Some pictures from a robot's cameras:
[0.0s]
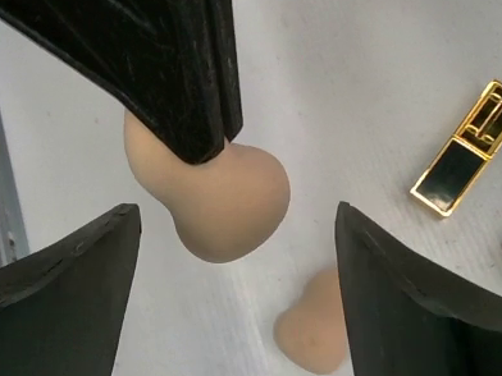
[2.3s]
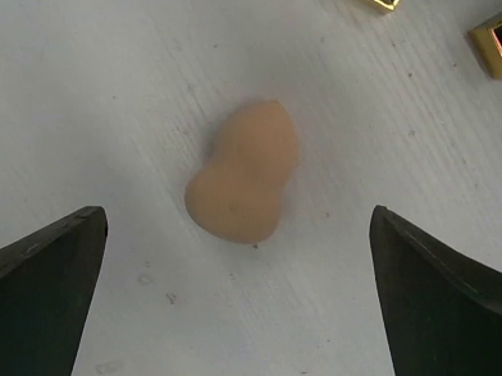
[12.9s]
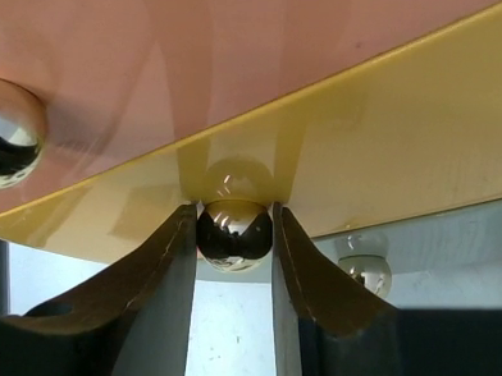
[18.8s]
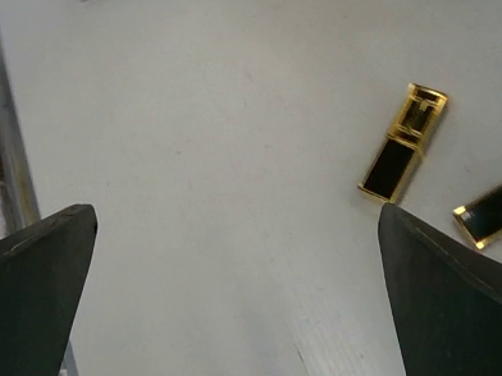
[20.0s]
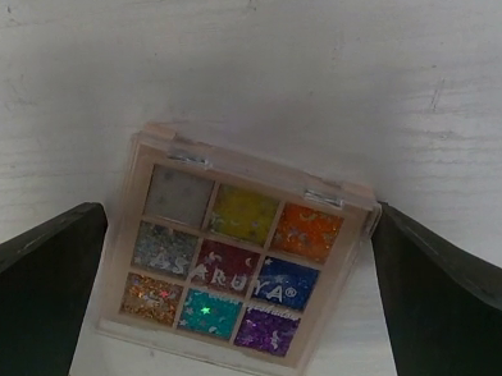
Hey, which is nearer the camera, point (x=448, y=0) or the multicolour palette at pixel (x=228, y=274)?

Point (x=448, y=0).

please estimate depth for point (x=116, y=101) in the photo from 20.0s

13.7cm.

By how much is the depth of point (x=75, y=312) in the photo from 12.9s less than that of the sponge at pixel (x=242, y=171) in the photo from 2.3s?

11.3cm.

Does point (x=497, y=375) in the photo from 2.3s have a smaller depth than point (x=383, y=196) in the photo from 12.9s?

Yes.

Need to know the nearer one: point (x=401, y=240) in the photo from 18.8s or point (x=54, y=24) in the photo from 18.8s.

Point (x=401, y=240) in the photo from 18.8s.

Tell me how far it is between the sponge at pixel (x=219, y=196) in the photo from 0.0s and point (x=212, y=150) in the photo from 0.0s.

1.3cm.

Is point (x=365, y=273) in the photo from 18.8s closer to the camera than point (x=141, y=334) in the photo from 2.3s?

No.

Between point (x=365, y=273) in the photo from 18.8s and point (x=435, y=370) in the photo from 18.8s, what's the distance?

20.0cm.

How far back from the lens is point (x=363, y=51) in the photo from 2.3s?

19.9cm.

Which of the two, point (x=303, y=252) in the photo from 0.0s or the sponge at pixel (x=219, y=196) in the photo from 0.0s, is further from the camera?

Point (x=303, y=252) in the photo from 0.0s.

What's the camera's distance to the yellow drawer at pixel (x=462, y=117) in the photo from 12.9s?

10.4cm.

